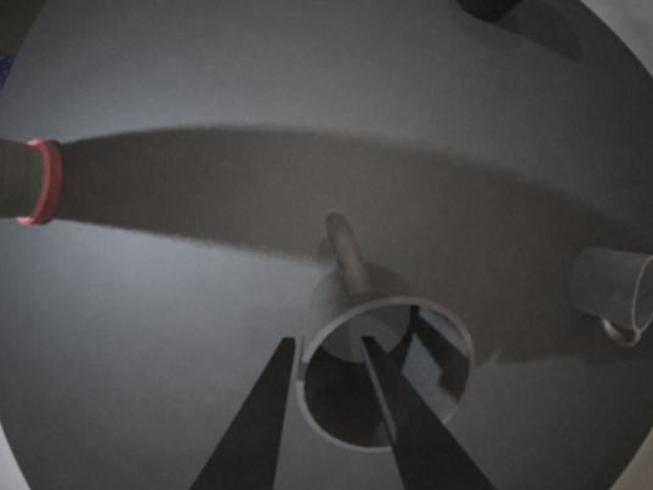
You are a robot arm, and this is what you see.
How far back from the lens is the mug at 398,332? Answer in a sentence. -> The range from the camera to the mug at 398,332 is 0.20 m.
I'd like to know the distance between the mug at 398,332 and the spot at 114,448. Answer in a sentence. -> The vector from the mug at 398,332 to the spot at 114,448 has a length of 0.36 m.
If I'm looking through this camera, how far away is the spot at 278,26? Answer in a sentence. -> The z-distance from the camera to the spot at 278,26 is 0.19 m.
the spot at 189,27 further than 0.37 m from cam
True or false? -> False.
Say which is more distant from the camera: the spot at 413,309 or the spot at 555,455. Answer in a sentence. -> Between the spot at 555,455 and the spot at 413,309, the one that lies farther from the camera is the spot at 555,455.
